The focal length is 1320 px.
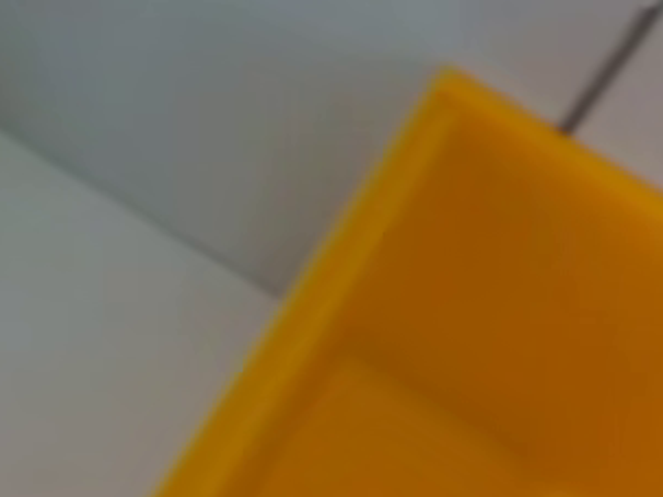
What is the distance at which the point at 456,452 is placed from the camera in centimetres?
40.0

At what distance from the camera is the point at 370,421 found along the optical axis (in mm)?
397

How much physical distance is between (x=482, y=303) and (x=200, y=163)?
0.09 meters

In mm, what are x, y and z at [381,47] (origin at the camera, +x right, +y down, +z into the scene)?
(13, -51, 333)

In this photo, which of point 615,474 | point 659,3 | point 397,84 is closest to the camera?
point 659,3

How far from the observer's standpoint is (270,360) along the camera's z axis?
282 mm

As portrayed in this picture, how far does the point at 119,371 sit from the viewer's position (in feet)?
1.26

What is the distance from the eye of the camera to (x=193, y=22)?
352 millimetres

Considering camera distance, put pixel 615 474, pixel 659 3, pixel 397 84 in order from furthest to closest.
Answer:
pixel 615 474 > pixel 397 84 > pixel 659 3

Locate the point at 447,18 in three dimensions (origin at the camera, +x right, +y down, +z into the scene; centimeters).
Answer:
(2.8, -5.5, 31.9)

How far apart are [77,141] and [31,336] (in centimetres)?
6.4

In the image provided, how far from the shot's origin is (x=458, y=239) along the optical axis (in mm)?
353

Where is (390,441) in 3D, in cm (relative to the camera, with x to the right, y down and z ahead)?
(1.7, 5.7, 39.5)

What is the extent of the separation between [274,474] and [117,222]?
0.09 m

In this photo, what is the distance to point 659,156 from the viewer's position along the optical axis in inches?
12.76

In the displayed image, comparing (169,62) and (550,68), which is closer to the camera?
(550,68)

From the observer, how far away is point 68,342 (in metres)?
0.38

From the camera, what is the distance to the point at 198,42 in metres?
0.36

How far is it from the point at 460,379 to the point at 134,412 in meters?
0.10

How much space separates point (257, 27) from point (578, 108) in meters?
0.09

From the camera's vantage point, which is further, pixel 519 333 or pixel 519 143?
pixel 519 333

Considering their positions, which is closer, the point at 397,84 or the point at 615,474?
the point at 397,84

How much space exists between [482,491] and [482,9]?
0.15 m
